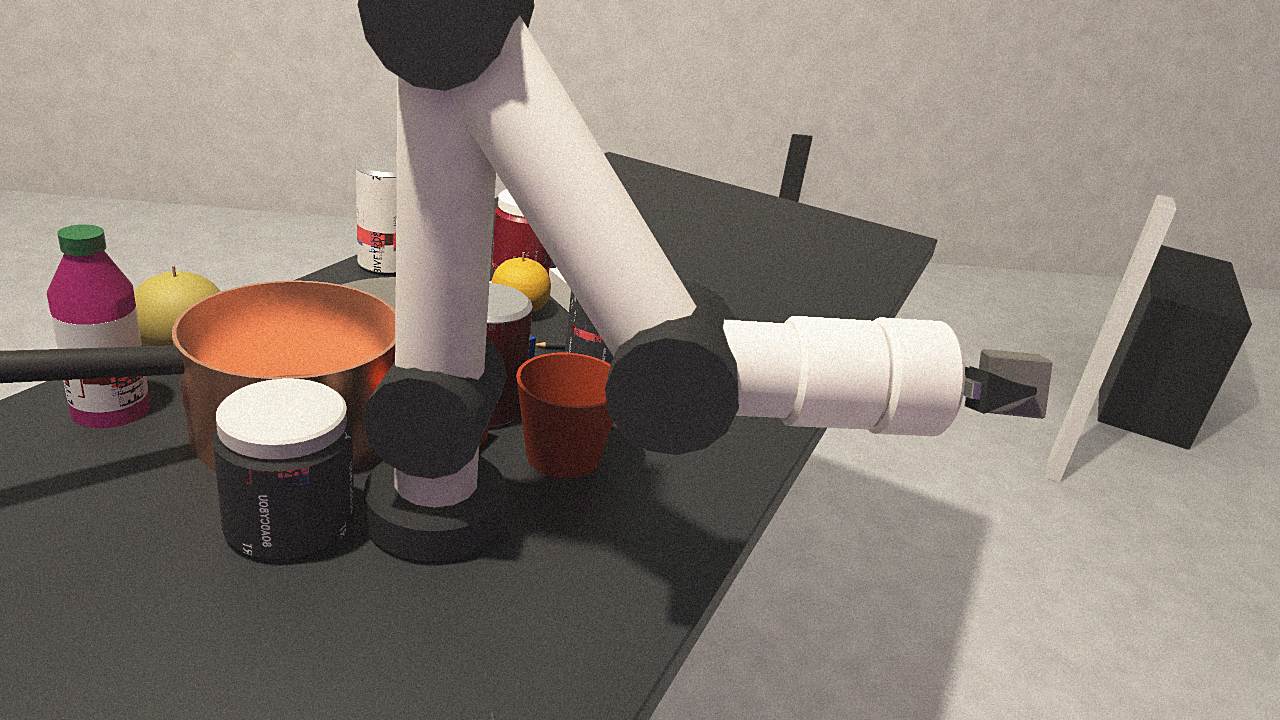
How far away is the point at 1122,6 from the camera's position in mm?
3513

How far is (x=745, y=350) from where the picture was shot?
53.8 centimetres

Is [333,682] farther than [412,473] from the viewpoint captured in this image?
No

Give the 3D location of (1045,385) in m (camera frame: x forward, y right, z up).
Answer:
(0.569, 0.253, -0.016)

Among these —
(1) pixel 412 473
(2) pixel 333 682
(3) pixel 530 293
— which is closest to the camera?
(2) pixel 333 682

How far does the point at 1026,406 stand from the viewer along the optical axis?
57.2cm

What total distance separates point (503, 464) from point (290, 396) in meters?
0.192

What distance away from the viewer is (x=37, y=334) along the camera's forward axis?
2502 mm

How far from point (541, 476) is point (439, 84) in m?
0.356

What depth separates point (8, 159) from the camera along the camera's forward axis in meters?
3.291

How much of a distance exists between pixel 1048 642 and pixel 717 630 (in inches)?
28.49

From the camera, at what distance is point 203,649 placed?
551 mm

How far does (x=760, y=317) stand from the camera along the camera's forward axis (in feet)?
3.550

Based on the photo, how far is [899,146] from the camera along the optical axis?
367.9 centimetres

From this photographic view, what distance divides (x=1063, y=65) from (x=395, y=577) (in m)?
3.735

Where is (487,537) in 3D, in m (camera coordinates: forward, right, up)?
(0.657, -0.110, -0.128)

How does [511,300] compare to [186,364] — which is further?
[511,300]
